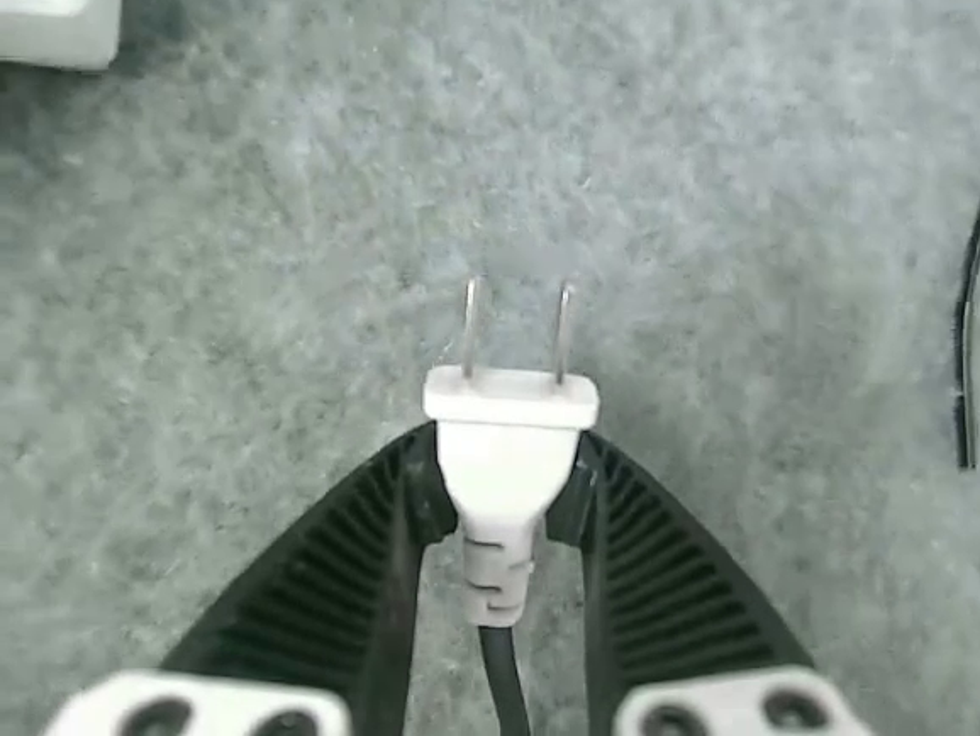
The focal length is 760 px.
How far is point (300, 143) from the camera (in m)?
0.154
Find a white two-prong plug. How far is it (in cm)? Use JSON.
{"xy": [511, 421], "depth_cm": 11.1}
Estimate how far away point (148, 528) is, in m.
0.147
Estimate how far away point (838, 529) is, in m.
0.182
